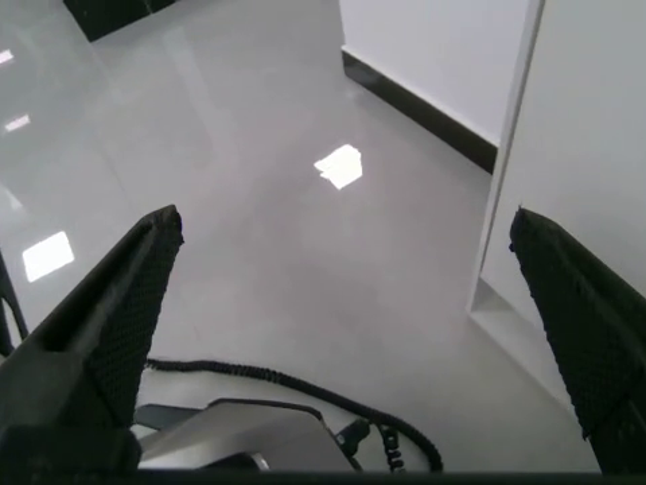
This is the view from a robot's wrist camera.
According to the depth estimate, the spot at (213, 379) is 603 mm from the camera.
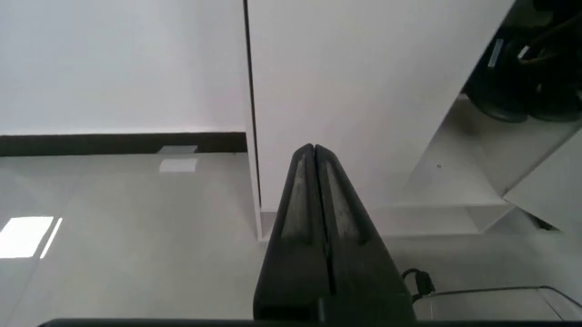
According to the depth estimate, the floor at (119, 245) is 441 mm from the camera.
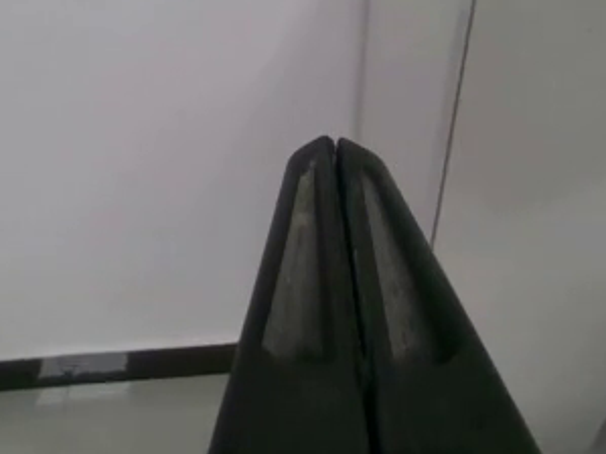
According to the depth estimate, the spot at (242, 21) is 470 mm from the camera.
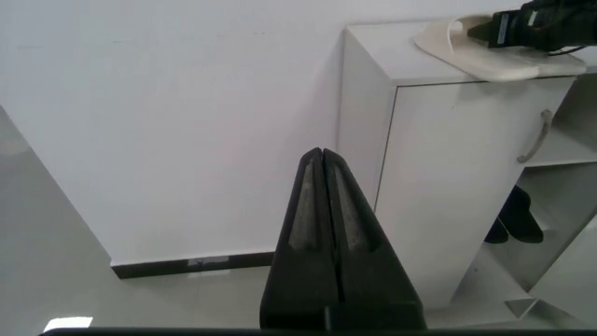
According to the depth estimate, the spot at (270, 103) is 459 mm from the camera.
